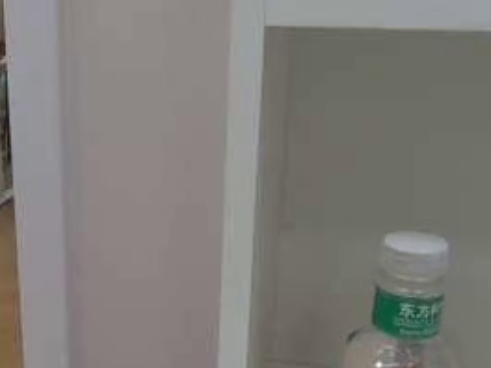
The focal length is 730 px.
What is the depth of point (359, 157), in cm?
63.1
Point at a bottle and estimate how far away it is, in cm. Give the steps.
Position in the image: (397, 359)
Endpoints: (346, 348), (453, 360)
Span in pixels = sqrt((453 - 346)^2 + (360 - 348)^2) = 108 px
Real span ≈ 6.4 cm
Depth = focal length * real span / span in pixels = 730 * 6.4 / 108 = 43.3 cm
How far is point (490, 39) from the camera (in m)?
0.577
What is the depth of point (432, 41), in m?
0.585
